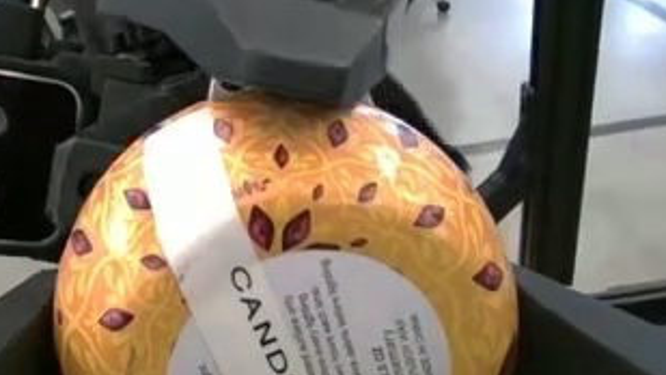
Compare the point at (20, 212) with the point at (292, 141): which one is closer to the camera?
the point at (292, 141)
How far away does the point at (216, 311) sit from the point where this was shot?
approximately 80 mm
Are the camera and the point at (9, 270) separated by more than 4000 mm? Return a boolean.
false
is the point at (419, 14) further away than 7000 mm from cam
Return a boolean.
false
